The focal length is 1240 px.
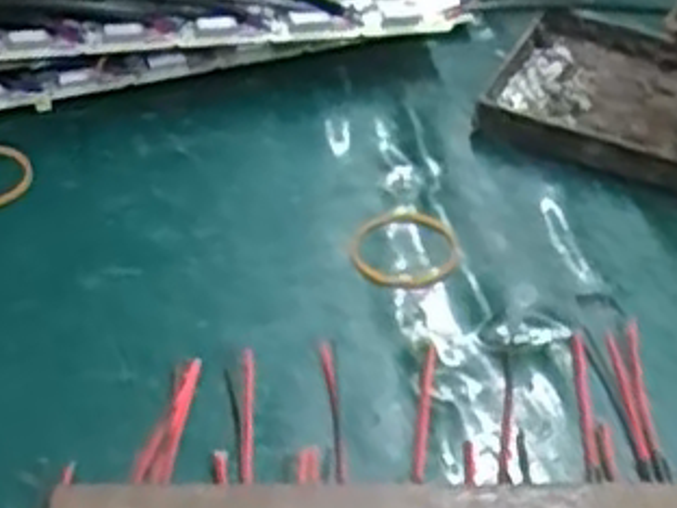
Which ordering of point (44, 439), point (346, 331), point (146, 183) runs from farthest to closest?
point (146, 183) → point (346, 331) → point (44, 439)

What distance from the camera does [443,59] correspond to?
1.627 ft

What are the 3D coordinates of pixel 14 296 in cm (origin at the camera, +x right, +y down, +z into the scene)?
(-10.5, 1.4, 39.4)

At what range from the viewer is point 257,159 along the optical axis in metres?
0.453

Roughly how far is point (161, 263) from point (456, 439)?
11.5 centimetres

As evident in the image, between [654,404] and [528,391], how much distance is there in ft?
0.117

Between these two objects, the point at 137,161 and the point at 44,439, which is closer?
the point at 44,439

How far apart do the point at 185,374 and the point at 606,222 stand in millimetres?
152

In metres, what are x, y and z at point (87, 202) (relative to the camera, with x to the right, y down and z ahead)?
(-0.087, -0.018, 0.426)

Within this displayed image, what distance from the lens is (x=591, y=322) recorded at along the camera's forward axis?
0.395m

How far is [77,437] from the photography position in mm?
356

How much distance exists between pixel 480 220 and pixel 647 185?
0.193 feet

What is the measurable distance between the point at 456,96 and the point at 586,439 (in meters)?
0.166

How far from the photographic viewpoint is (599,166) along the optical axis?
0.438 meters

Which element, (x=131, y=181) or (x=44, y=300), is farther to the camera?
(x=131, y=181)

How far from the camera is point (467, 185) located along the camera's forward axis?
1.443ft

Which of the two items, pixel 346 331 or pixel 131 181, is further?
pixel 131 181

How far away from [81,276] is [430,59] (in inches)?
6.73

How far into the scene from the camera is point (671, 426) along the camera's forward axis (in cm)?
36.8

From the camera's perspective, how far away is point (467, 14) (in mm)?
494

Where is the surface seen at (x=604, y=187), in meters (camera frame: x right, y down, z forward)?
(0.090, -0.023, 0.438)

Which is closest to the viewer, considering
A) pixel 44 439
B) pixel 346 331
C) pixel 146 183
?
pixel 44 439

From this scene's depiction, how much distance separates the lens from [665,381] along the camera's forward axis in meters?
0.378
